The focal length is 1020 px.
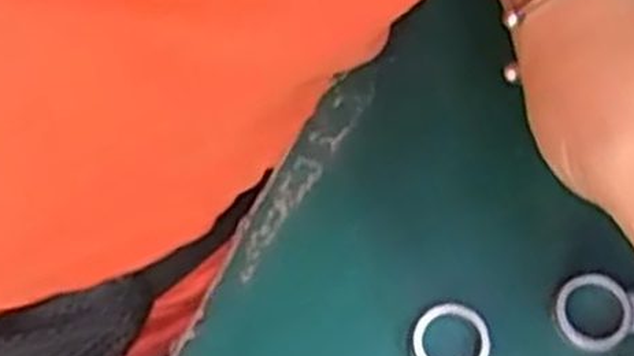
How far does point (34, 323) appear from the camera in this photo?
1.230ft

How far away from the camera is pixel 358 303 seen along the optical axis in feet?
1.165

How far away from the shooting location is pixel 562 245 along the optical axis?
14.01 inches

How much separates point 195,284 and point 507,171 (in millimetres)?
129

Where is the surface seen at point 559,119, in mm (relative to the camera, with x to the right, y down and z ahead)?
(65, -16, 272)

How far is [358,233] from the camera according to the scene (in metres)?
0.365

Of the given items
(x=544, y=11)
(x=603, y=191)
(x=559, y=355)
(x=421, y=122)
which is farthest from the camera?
(x=421, y=122)

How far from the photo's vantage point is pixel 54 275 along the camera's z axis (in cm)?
34.6

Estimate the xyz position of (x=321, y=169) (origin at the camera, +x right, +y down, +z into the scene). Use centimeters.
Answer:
(0.2, -0.3, 37.0)

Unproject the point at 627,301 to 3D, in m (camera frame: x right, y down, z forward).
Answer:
(0.105, 0.042, 0.343)

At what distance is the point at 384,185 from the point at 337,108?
1.33 inches

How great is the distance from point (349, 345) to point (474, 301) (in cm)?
4.5

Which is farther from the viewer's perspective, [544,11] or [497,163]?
[497,163]

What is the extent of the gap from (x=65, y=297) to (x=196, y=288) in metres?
0.053

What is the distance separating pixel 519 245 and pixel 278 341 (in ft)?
0.299

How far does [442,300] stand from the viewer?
1.131 ft

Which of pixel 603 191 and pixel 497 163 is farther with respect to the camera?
pixel 497 163

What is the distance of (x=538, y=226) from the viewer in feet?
1.180

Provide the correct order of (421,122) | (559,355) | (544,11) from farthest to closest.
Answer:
(421,122) → (559,355) → (544,11)

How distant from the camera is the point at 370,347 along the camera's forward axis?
34.9cm

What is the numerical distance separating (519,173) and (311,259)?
81 millimetres

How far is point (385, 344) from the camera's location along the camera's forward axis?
0.348 m

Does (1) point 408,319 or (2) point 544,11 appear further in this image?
(1) point 408,319
